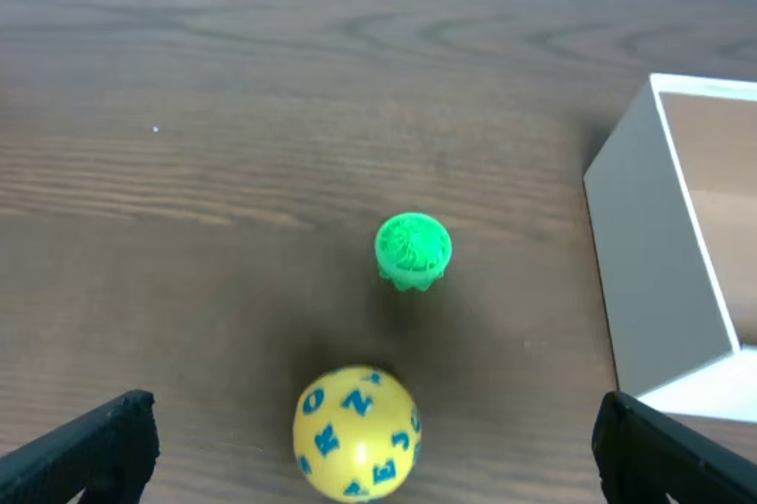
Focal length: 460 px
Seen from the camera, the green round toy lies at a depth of 12.2 in.
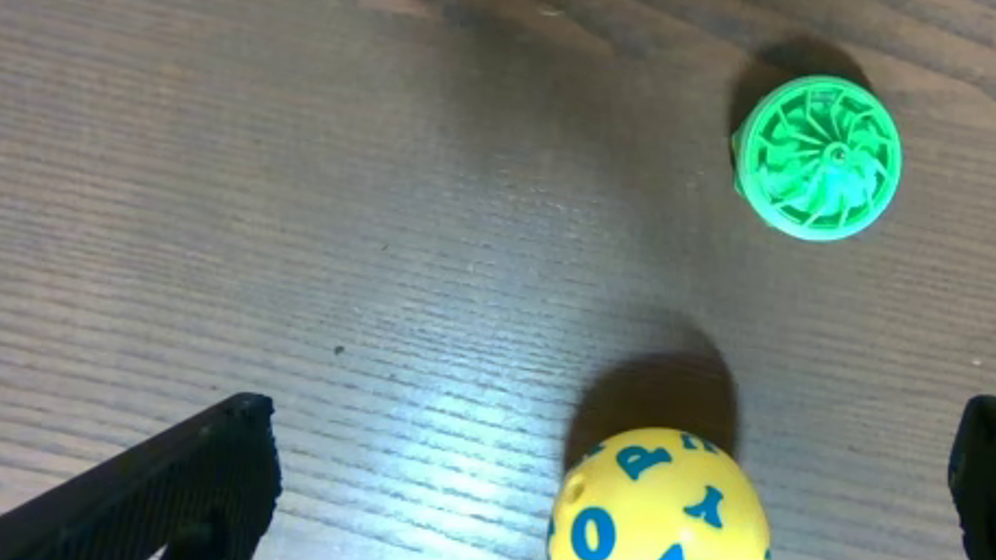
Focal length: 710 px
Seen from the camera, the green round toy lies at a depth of 8.7 in.
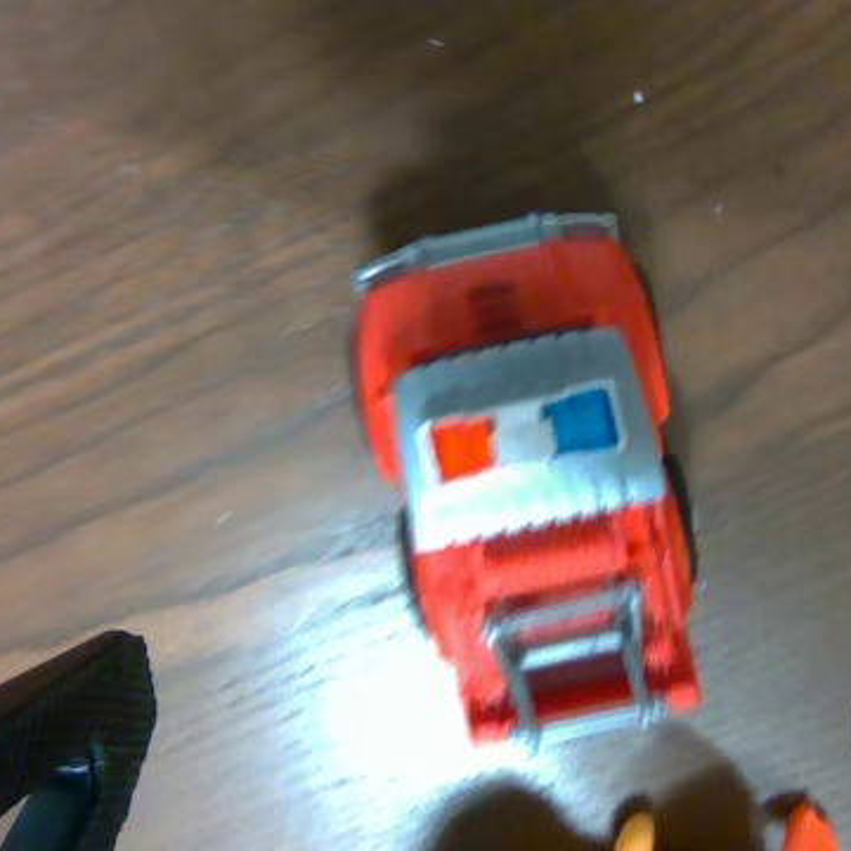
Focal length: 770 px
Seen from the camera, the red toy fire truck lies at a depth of 4.6 in.
